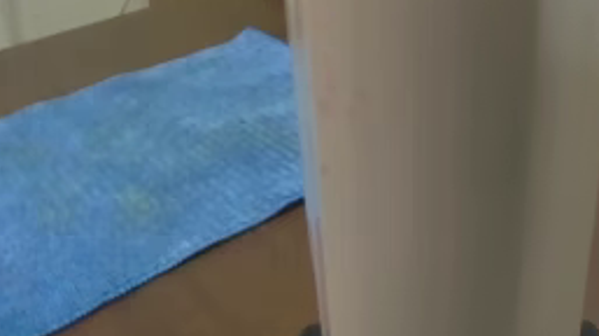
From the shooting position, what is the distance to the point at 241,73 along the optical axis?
667 mm

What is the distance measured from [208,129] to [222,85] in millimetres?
83

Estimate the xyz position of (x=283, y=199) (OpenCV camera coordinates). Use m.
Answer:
(-0.008, 0.018, 0.472)

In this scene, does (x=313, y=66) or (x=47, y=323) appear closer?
(x=313, y=66)

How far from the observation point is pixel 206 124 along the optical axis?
589 mm

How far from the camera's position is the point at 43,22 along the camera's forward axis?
170.9 centimetres

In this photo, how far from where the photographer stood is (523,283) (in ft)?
0.208

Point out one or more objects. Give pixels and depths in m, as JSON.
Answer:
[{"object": "pipette", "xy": [448, 96], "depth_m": 0.055}]

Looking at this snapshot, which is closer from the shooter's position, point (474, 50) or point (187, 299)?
point (474, 50)

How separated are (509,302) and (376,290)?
0.44 inches

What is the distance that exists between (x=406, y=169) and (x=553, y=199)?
0.044 feet

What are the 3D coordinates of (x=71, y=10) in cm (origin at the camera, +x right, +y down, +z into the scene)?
(-47.7, -34.1, 172.2)

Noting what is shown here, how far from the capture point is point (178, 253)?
1.465 ft

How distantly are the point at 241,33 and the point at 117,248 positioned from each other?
0.341 m

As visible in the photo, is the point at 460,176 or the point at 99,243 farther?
the point at 99,243

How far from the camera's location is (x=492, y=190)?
5.8 centimetres

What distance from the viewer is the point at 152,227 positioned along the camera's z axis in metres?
0.477

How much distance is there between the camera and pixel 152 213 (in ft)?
1.609
